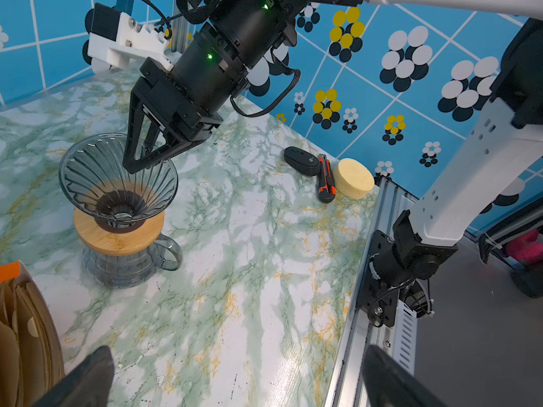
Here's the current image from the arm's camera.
1. Grasp planning: width of the yellow block at pixel column 354, row 178?
Approx. 9.5 cm.
2. Along the viewing direction, how far away is the yellow block at pixel column 354, row 178?
Approx. 61.9 cm.
